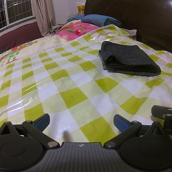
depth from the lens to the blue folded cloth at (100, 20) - 66.1 cm
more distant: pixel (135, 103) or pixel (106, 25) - pixel (106, 25)
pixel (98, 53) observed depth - 46.8 cm
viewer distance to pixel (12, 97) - 25.6 cm
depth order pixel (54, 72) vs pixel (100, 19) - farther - pixel (100, 19)
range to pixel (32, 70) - 38.9 cm
